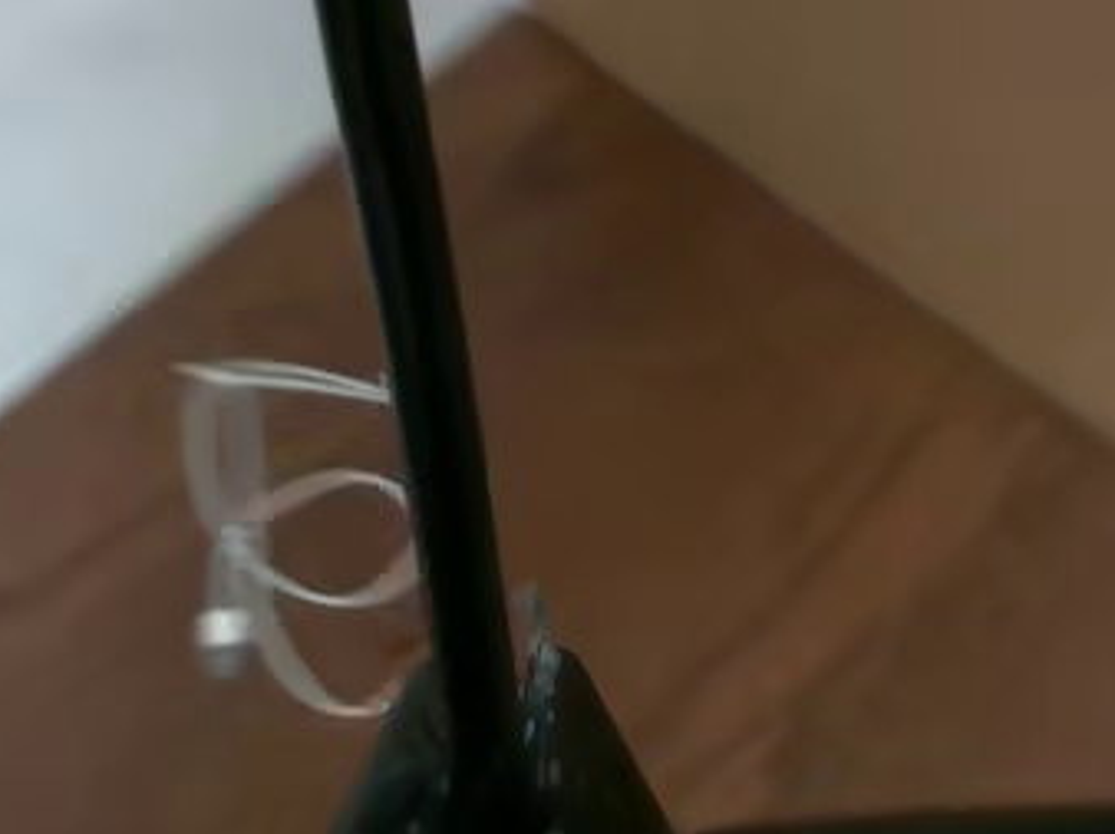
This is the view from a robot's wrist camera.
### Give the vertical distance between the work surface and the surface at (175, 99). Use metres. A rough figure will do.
Its height is 0.10 m.

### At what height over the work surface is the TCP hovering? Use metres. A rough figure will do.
The drop is 0.32 m.

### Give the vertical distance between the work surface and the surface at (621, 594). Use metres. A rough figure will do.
Its height is 0.00 m.

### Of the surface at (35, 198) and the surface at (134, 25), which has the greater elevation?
The surface at (134, 25) is higher.

